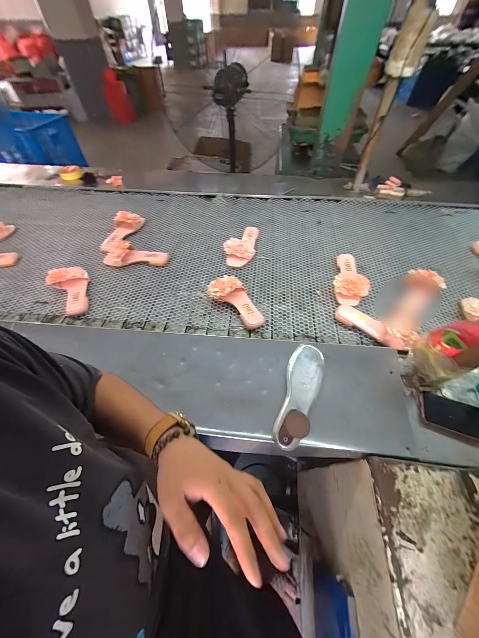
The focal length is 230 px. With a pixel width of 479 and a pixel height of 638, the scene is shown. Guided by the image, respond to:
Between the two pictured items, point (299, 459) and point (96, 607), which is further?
point (299, 459)

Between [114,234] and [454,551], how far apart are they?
129.2 centimetres

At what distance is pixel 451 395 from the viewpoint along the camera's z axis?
0.542 meters

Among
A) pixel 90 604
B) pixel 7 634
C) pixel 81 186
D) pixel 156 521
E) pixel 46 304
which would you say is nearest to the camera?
pixel 7 634

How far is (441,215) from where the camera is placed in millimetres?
1013

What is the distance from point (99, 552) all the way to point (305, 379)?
44.2 cm

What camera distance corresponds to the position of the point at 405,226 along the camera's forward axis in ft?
3.198

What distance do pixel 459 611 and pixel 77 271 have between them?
3.832 feet

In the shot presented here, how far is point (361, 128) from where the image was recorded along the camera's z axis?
3.869 feet

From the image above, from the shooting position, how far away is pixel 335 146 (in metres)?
1.092

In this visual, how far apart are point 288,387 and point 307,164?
3.954ft

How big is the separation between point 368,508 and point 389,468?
89 millimetres

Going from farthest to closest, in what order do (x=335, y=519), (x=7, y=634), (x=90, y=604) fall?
(x=335, y=519) > (x=90, y=604) > (x=7, y=634)

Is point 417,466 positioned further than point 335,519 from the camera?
No

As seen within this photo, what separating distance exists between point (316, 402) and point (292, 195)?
987mm

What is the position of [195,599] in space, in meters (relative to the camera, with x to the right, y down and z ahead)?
(-0.080, 0.518, 0.417)

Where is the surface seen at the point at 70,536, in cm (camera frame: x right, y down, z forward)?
(-16.2, 20.9, 21.7)

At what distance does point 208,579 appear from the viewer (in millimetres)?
442

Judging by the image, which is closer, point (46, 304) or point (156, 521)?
point (156, 521)

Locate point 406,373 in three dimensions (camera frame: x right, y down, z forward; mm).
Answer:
(426, 140, 578)

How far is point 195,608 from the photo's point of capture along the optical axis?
1.337ft

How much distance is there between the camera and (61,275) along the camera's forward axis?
0.755 metres

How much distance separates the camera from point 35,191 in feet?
4.000
